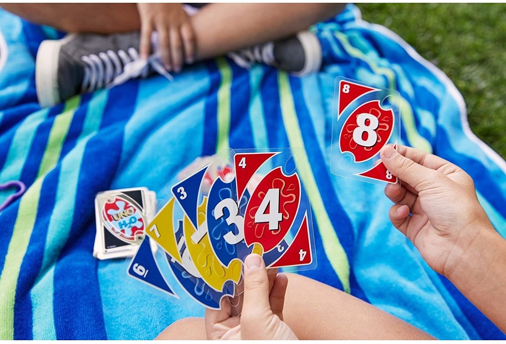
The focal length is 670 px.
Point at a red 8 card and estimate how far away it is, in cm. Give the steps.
Position in the image: (364, 129)
Edges: (362, 179), (365, 84)
Apparent size = √((365 - 362)² + (179 - 84)²) = 95 px
True size ≈ 9.2 cm
Distance = focal length · true size / apparent size = 670 · 9.2 / 95 = 64.9 cm
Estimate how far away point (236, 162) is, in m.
0.591
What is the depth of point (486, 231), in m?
0.584
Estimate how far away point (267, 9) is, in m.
0.830
